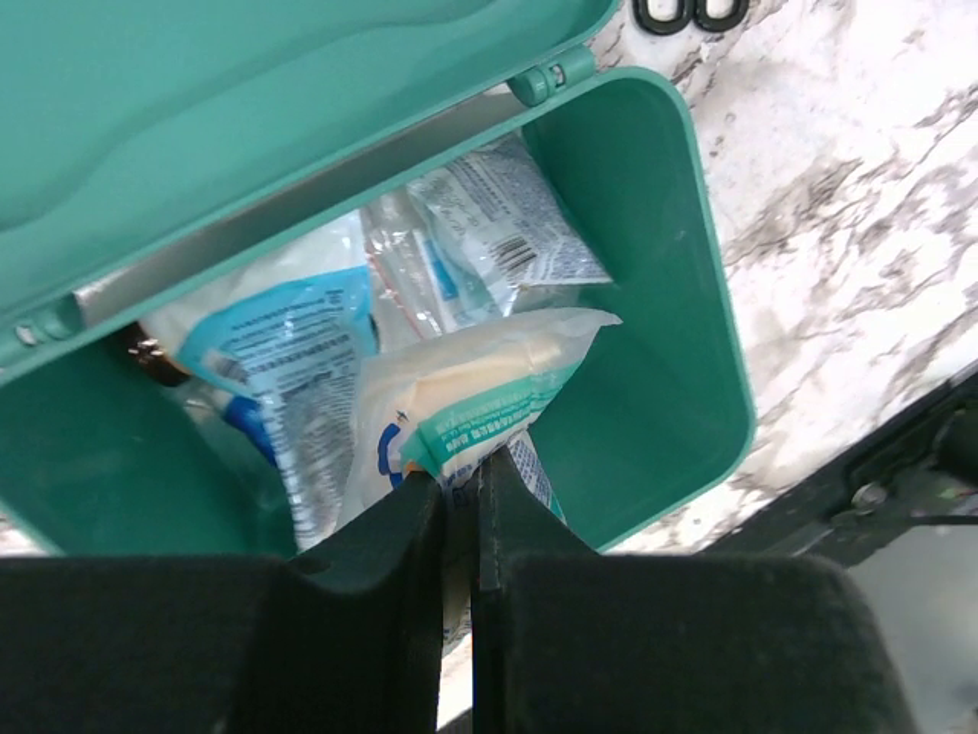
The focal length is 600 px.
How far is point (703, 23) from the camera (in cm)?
28.6
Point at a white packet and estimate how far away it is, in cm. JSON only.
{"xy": [511, 251], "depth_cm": 20.8}
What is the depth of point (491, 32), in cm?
16.4
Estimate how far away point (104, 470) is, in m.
0.20
